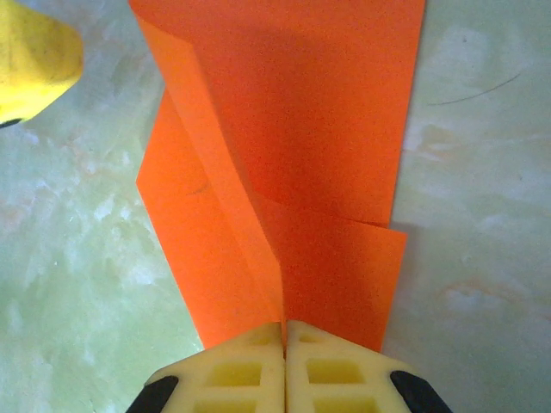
Is the arm lined up on the paper at (284, 109), give or take 40 mm? True or false? false
What is the projected distance from the fingertips to the paper at (284, 109) along the approach direction? Roughly is fine. 44 mm
